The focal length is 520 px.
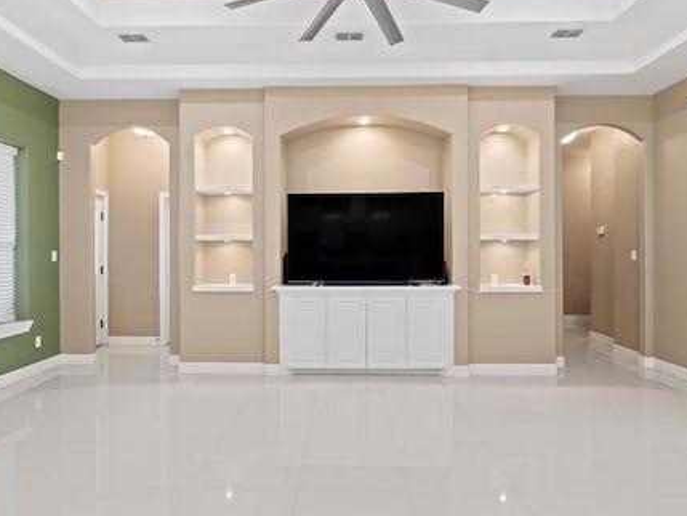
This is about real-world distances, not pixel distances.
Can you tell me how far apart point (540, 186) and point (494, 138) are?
80 centimetres

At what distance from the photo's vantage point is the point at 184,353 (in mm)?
5635

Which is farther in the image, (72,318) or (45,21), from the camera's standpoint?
(72,318)

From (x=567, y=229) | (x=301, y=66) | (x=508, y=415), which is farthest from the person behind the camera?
(x=567, y=229)

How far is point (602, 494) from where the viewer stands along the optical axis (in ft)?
9.24

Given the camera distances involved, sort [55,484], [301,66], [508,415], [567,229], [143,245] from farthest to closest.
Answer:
[567,229], [143,245], [301,66], [508,415], [55,484]

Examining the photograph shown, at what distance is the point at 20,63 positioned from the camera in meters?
4.79

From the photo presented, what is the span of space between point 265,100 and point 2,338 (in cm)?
349

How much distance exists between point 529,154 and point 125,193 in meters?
5.29

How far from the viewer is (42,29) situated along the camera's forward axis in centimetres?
439

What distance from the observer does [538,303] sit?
5.55m

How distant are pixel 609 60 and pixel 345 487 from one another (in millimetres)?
4696

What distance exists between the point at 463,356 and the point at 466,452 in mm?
2181

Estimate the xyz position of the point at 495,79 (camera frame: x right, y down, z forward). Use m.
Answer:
(1.55, -1.82, 5.28)

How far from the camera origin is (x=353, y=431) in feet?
12.4

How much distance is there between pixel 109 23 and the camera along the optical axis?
14.6 ft

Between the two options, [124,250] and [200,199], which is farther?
[124,250]

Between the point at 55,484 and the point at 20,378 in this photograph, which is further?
the point at 20,378

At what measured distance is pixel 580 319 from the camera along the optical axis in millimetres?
8964

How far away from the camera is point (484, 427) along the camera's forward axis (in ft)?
12.8

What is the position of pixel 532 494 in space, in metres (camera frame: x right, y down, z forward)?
(1.00, 1.25, 2.81)

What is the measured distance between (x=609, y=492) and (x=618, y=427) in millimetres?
1230

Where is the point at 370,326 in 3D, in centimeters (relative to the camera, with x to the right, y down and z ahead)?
(28, 70, 543)
